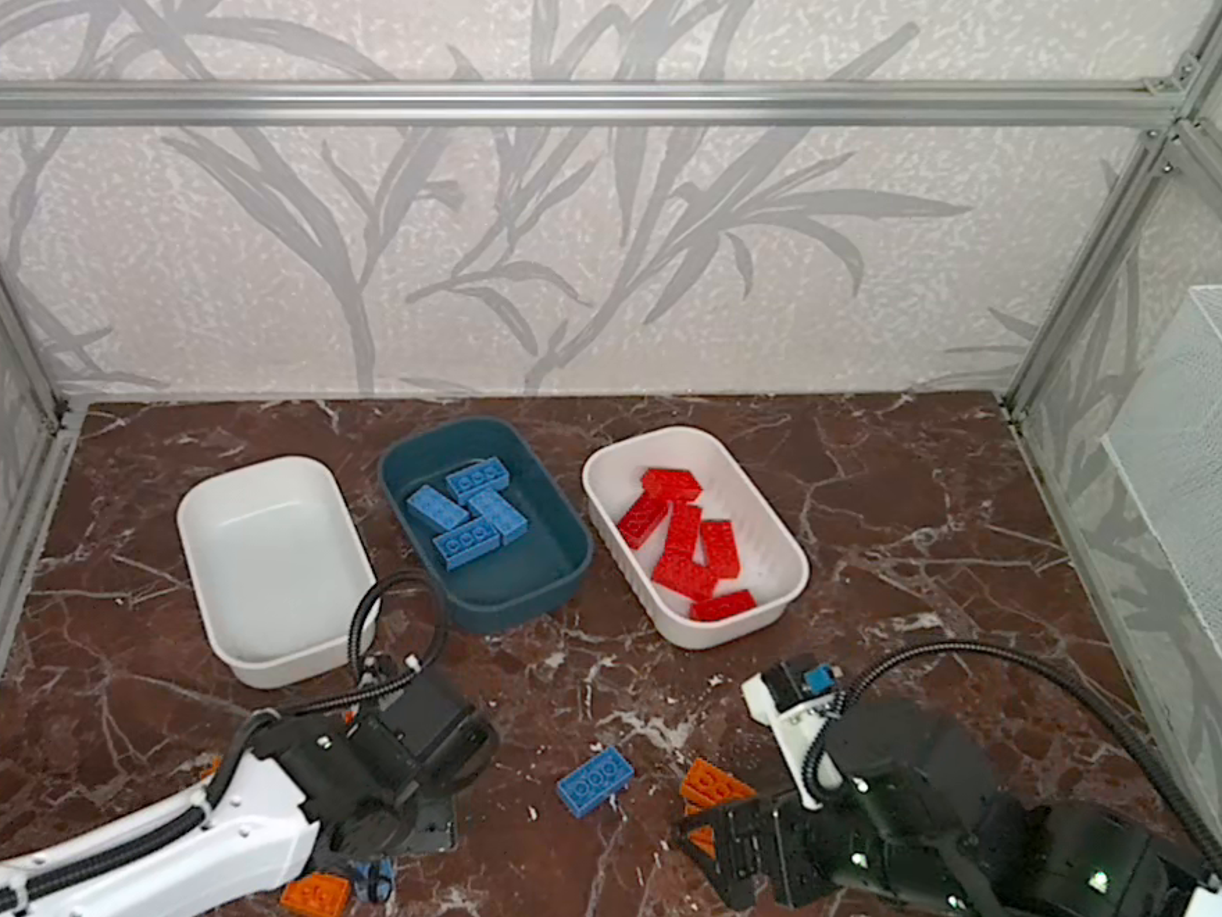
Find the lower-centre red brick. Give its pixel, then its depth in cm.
(678, 568), 105.5 cm
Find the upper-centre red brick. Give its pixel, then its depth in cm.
(658, 488), 109.6 cm
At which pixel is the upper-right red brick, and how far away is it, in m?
(722, 553), 1.070 m
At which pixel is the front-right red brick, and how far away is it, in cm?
(643, 517), 109.5 cm
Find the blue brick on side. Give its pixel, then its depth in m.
(488, 474), 1.128 m
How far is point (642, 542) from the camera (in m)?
1.09
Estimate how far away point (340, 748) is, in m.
0.61
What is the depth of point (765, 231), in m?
1.10
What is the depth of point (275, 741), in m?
0.59
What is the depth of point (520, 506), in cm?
110.3
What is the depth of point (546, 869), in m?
0.88
